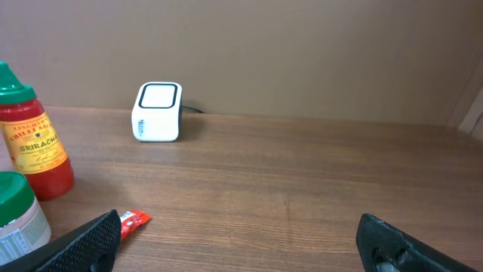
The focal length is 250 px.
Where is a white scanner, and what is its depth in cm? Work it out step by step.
Position in the image: (156, 110)
Opposite edges: (133, 110), (180, 112)
Apparent size = √((180 - 133)² + (112 - 110)²) = 47 px
Physical size ≈ 9.2 cm
Depth = focal length · physical size / apparent size = 250 · 9.2 / 47 = 48.9 cm
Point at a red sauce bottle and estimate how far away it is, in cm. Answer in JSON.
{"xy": [41, 161], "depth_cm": 31.2}
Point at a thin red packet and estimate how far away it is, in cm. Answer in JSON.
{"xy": [134, 217], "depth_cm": 30.6}
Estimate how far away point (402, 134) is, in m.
0.577
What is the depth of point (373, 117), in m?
0.626
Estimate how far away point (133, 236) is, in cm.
29.3
